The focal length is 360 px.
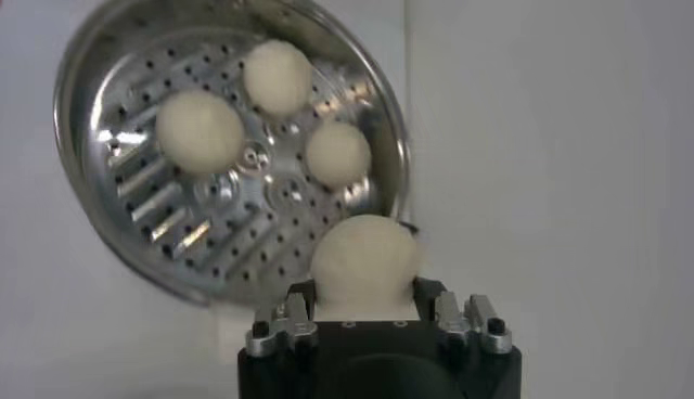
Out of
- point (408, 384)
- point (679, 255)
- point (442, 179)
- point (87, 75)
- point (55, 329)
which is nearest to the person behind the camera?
point (408, 384)

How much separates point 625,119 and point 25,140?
2.202 feet

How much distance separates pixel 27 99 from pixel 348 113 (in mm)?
376

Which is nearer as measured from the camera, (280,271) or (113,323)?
(280,271)

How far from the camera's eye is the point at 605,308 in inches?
14.56

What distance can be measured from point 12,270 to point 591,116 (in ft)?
2.179

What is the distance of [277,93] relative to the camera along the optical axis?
366 mm

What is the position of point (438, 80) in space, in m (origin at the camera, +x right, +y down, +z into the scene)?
(0.163, -0.229, 0.653)

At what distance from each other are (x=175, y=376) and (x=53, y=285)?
167 millimetres

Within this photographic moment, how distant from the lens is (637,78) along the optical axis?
381 millimetres

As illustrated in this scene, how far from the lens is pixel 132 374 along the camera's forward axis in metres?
0.400

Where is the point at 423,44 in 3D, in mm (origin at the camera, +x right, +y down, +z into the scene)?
(146, -319, 705)

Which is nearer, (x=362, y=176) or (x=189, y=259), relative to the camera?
(x=189, y=259)

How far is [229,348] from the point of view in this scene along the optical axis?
279 millimetres

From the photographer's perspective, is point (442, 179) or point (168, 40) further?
point (442, 179)

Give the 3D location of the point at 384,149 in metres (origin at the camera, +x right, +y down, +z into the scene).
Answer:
(0.038, -0.063, 0.394)

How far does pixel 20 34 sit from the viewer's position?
427 mm

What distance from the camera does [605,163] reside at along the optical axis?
396mm

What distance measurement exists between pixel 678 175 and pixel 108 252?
60.9 centimetres

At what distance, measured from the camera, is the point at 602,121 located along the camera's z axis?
15.95 inches

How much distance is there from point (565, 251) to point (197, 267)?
402 millimetres

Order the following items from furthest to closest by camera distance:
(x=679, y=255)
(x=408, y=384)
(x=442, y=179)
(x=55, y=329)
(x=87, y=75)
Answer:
(x=442, y=179) → (x=55, y=329) → (x=679, y=255) → (x=87, y=75) → (x=408, y=384)

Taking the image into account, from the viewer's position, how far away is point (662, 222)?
0.344 m
